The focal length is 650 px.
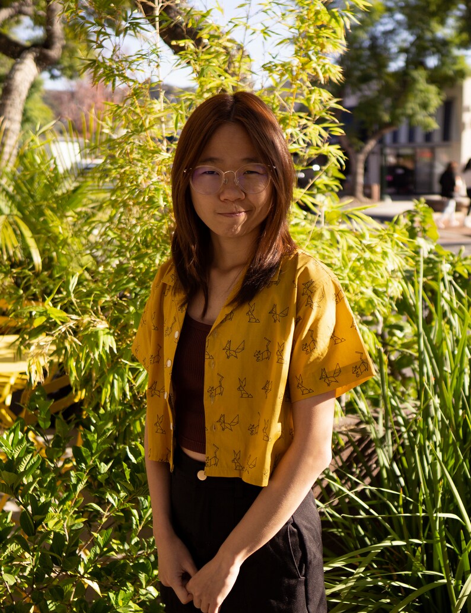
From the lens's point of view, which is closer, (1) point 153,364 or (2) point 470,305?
(1) point 153,364

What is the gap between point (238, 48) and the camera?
272 cm

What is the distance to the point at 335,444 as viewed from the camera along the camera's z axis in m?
2.53

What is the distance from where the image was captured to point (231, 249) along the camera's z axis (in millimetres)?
1503

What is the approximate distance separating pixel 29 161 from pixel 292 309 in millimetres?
2836

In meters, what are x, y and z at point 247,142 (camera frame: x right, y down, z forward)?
(0.03, -0.35, 1.38)

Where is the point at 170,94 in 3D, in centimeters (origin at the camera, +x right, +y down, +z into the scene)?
(-28, -92, 281)

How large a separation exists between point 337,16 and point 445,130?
113 ft

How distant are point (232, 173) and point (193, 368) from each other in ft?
1.45

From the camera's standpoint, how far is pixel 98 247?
304 centimetres

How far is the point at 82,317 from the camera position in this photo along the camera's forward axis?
2.59m

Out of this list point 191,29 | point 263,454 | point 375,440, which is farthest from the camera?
point 191,29

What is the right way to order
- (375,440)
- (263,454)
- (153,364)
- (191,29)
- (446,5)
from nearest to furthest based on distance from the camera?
(263,454) < (153,364) < (375,440) < (191,29) < (446,5)

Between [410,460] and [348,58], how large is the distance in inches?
875

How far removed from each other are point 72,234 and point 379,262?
1.51 meters

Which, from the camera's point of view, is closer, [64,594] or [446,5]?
[64,594]

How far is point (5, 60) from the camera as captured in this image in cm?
2445

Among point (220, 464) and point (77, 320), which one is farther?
point (77, 320)

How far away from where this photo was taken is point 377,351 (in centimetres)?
311

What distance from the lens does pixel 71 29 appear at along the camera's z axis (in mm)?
2938

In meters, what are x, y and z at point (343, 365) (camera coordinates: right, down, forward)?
(0.22, 0.12, 1.34)

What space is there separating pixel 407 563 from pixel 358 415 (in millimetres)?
820

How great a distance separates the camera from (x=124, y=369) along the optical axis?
2.49 m
